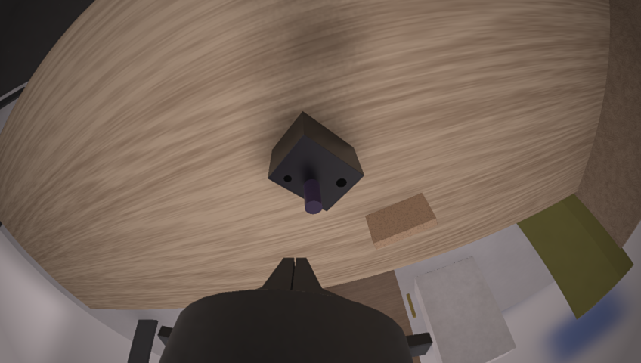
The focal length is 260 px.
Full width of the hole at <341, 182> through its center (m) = 0.011
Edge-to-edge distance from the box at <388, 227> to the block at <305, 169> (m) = 0.092
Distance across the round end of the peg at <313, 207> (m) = 0.016
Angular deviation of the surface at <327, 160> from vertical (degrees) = 90
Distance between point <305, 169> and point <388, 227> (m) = 0.158
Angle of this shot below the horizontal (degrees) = 53
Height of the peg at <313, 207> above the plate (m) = 0.033
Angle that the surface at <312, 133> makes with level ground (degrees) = 90
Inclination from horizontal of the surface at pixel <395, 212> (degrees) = 90
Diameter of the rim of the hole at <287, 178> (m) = 0.008
